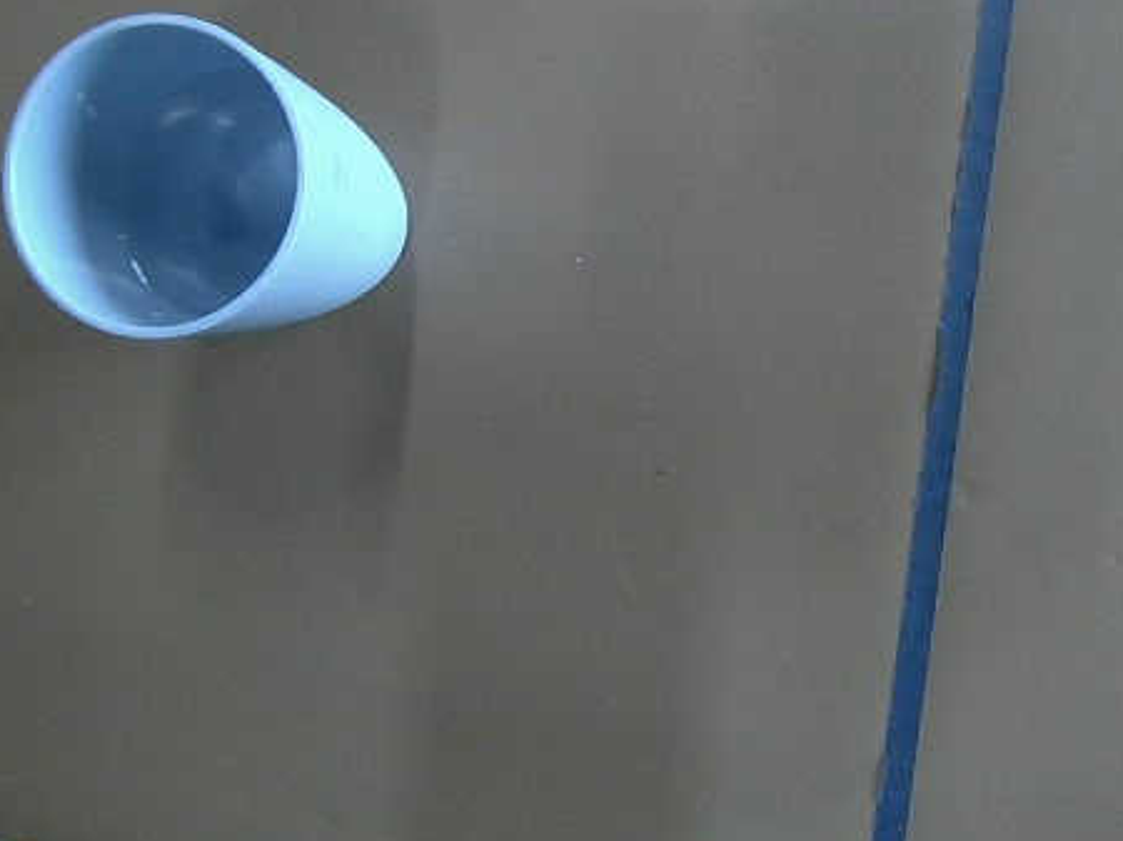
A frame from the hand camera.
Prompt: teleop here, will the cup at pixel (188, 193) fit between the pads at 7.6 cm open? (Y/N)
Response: N

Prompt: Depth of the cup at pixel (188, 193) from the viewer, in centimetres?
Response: approx. 35.0 cm

